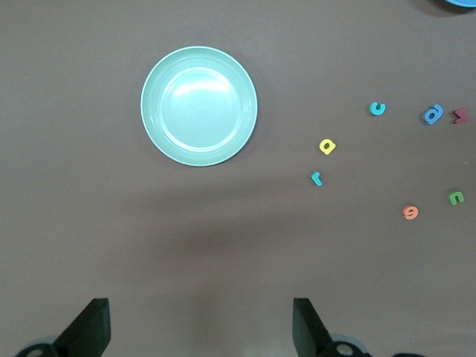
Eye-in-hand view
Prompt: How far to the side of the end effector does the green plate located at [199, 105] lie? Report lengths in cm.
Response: For the green plate located at [199, 105]: 3 cm to the left.

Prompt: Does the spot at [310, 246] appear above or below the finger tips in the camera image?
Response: The spot at [310, 246] appears above the finger tips in the camera image.

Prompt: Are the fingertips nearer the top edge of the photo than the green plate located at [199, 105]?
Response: No.

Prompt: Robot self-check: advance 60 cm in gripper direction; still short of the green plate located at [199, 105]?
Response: No.

